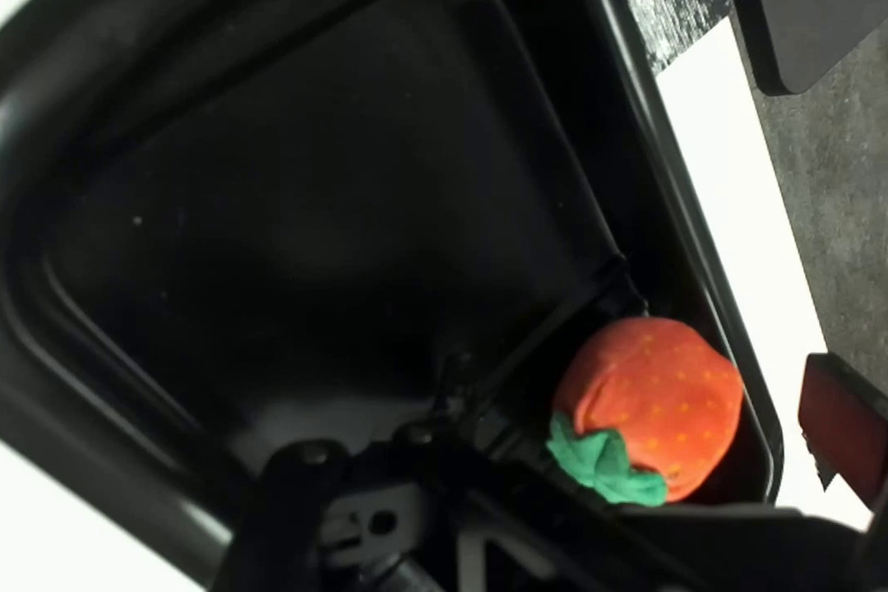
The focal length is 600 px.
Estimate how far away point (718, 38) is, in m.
0.210
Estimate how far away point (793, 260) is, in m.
0.262
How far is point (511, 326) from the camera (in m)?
0.182
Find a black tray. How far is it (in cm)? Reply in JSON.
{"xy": [343, 198], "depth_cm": 14.7}
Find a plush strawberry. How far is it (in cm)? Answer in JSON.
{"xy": [650, 389], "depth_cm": 15.9}
